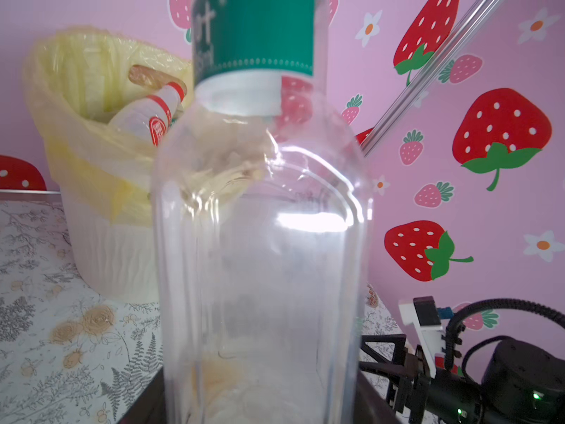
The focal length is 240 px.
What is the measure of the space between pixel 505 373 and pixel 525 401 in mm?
24

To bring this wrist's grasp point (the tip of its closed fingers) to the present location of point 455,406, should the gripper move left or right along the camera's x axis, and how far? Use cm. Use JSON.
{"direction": "right", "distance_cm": 22.6}

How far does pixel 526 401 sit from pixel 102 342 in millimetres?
524

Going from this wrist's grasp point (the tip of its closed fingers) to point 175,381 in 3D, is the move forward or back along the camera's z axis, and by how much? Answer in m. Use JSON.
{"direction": "back", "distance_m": 0.021}

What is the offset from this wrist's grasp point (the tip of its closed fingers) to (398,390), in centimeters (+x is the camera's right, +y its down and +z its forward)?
(15.4, 15.5, 21.1)

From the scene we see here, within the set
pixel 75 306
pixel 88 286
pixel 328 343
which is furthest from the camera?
pixel 88 286

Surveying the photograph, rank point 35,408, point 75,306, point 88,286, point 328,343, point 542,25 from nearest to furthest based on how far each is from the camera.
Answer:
point 328,343
point 35,408
point 75,306
point 88,286
point 542,25

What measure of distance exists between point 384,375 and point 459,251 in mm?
511

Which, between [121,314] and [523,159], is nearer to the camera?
[121,314]

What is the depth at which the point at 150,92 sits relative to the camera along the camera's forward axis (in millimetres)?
378

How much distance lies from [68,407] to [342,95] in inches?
30.63

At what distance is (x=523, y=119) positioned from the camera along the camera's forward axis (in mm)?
607

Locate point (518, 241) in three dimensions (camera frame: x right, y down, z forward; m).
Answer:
(0.548, 0.065, 0.607)

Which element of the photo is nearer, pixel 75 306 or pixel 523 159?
pixel 75 306

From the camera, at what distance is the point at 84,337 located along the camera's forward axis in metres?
0.32

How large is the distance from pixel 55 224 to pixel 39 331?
18.2cm

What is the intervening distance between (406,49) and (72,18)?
2.303ft

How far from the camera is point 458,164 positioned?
689mm

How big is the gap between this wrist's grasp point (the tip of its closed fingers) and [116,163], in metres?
0.19

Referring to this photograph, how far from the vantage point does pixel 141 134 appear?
272 millimetres

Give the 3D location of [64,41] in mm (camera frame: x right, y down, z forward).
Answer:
(-236, -173, 244)

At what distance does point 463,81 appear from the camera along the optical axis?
68.5 cm

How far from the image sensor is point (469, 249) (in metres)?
0.67

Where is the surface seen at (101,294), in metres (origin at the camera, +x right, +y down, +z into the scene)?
(-0.299, 0.128, 0.359)

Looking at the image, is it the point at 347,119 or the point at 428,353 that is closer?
the point at 428,353

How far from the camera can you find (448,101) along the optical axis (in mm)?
706

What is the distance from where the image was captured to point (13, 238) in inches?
13.51
